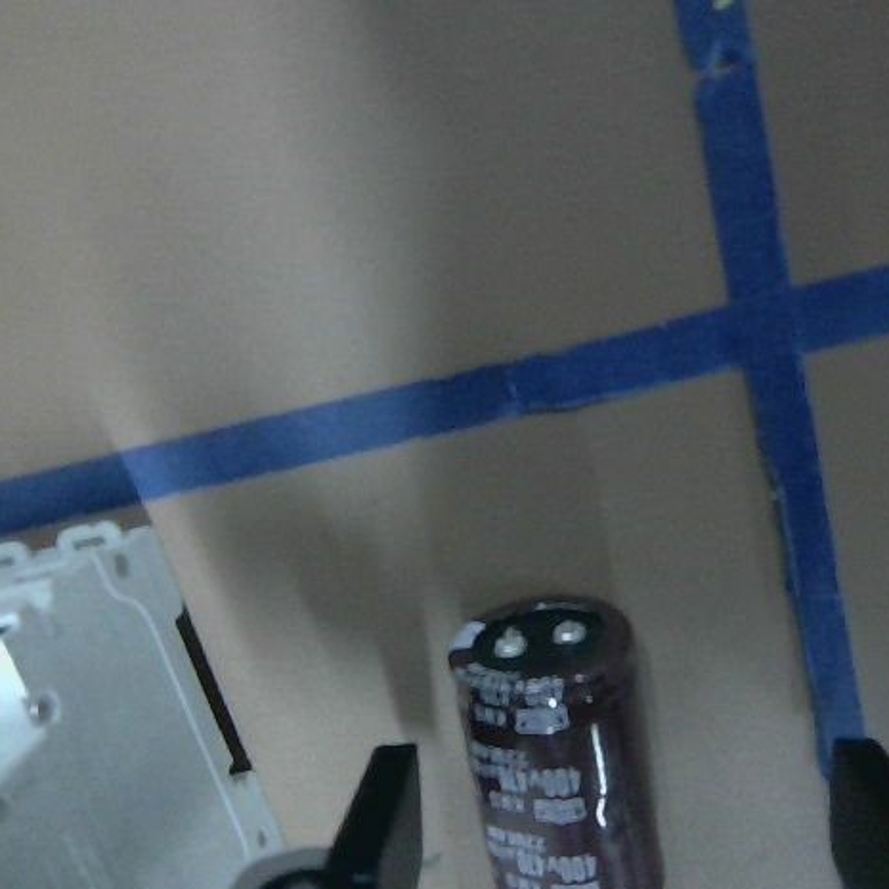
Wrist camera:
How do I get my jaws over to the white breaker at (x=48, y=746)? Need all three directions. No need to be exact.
81 mm to the left, 23 mm up and 37 mm back
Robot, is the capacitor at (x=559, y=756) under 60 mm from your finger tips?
Yes
